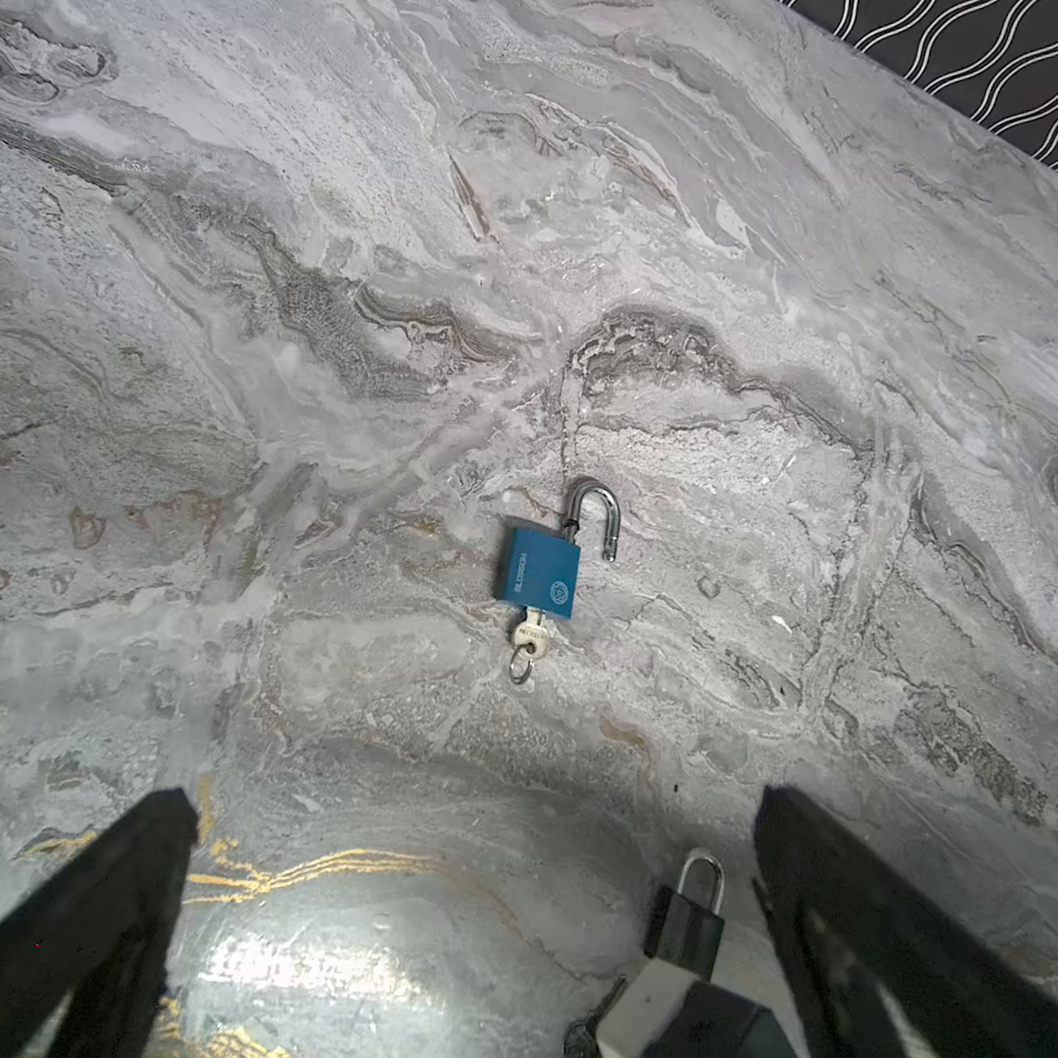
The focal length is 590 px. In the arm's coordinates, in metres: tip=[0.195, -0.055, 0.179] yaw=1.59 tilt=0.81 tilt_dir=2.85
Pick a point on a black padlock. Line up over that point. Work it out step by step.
Black padlock: at (681, 938)
Going straight down, the gripper lands at: (349, 747)
Gap right in the image ≈ 0.150 m
Gap up in the image ≈ -0.080 m
Image right, in the arm's axes = (cos(yaw), sin(yaw)) = (cos(1.59), sin(1.59)) = (-0.019, 1.000)
Image up, in the arm's axes = (-sin(yaw), cos(yaw)) = (-1.000, -0.019)
Move = gap right × image right + gap up × image up = 0.150 × (-0.019, 1.000) + (-0.080) × (-1.000, -0.019) = (0.077, 0.152) m
Target = tip + move = (0.195, -0.055) + (0.077, 0.152) = (0.272, 0.097) m
Length of the move = √(0.077² + 0.152²) = 0.170 m
Already lined up (within 0.02 m)? 0.170 ≥ 0.02, so no
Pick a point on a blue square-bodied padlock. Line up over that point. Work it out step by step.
Blue square-bodied padlock: at (540, 575)
Going straight down, the gripper lands at: (349, 747)
Gap right in the image ≈ 0.084 m
Gap up in the image ≈ 0.069 m
Image right, in the arm's axes = (cos(yaw), sin(yaw)) = (cos(1.59), sin(1.59)) = (-0.019, 1.000)
Image up, in the arm's axes = (-sin(yaw), cos(yaw)) = (-1.000, -0.019)
Move = gap right × image right + gap up × image up = 0.084 × (-0.019, 1.000) + 0.069 × (-1.000, -0.019) = (-0.071, 0.083) m
Target = tip + move = (0.195, -0.055) + (-0.071, 0.083) = (0.124, 0.028) m
Length of the move = √((-0.071)² + 0.083²) = 0.109 m
Already lined up (within 0.02 m)? 0.109 ≥ 0.02, so no
